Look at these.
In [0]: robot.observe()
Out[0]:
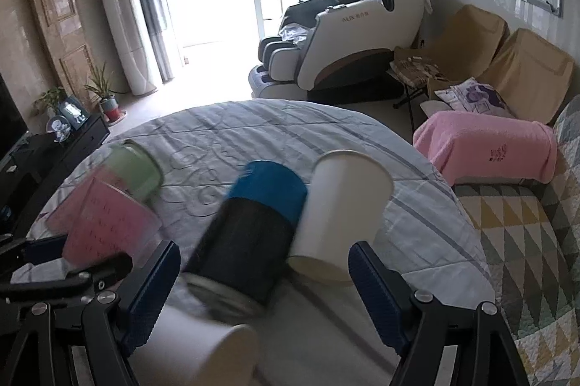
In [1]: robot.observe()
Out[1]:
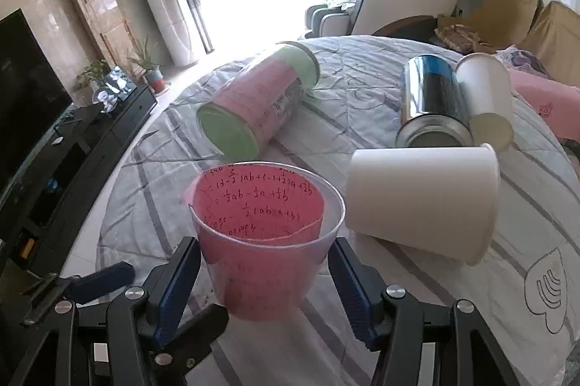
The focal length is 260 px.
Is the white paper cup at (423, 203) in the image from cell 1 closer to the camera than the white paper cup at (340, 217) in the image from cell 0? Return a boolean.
true
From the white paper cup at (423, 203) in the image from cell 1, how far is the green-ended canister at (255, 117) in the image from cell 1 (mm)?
approx. 139 mm
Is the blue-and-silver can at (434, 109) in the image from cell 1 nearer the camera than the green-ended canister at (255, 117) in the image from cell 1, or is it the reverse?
the blue-and-silver can
